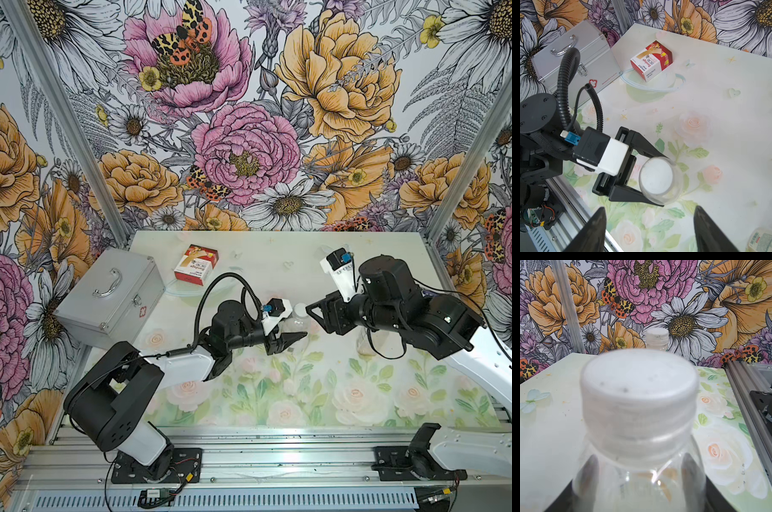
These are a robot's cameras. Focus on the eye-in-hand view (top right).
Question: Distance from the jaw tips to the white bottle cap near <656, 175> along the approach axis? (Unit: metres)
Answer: 0.059m

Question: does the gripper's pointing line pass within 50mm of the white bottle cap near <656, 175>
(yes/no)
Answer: yes

